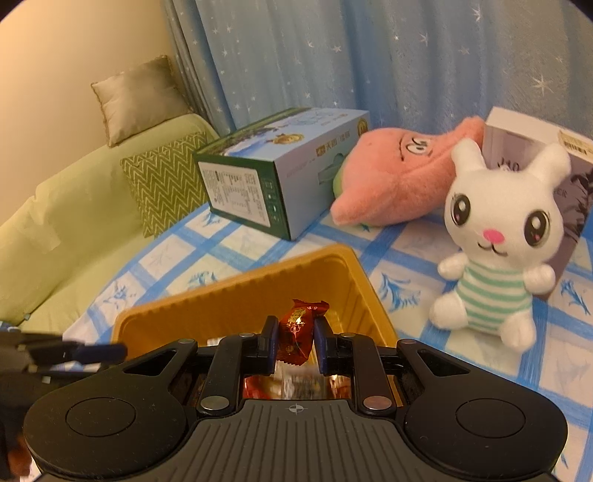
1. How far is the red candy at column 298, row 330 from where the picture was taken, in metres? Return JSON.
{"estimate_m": 0.133}
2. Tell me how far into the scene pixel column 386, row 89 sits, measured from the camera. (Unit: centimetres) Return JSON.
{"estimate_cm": 51.8}
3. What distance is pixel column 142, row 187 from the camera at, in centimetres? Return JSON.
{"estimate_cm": 99.0}
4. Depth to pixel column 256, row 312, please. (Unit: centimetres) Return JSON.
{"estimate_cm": 28.4}
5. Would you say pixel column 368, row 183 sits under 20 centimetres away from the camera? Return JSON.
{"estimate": false}
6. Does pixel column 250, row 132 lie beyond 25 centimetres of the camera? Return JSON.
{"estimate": true}
